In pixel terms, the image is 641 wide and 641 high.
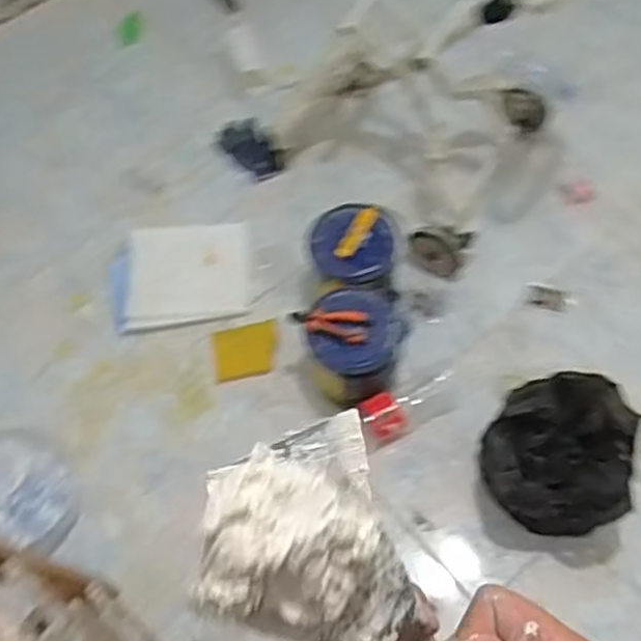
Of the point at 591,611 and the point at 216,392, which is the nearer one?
the point at 591,611

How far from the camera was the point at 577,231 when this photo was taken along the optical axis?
68.84 inches

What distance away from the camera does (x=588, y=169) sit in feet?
5.884

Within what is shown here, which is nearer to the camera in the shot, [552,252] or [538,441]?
[538,441]

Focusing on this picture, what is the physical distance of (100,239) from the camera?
5.955 ft

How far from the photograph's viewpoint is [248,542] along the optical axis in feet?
0.896

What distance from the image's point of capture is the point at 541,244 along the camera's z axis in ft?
5.736

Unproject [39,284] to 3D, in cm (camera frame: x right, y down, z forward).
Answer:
(-62.8, -8.0, 178.6)

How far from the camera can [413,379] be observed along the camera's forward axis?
156.5cm

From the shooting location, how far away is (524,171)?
180.5 cm

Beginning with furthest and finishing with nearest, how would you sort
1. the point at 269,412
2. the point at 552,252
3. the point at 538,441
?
the point at 552,252 → the point at 269,412 → the point at 538,441

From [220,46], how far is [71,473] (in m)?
1.128

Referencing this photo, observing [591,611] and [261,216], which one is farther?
[261,216]

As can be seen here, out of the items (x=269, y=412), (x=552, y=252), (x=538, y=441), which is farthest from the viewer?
(x=552, y=252)

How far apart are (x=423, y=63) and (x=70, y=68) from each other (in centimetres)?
102.2

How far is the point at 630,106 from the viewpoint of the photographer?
1.857 metres

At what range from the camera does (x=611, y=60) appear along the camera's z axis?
1912 mm

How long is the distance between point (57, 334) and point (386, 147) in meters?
0.843

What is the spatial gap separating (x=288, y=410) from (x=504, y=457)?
0.440m

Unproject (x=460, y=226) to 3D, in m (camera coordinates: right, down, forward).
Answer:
(0.308, -0.207, 1.726)

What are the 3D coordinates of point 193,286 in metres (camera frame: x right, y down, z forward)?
(-0.277, -0.073, 1.728)

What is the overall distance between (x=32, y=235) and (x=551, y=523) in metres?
1.302

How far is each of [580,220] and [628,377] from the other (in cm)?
42.4
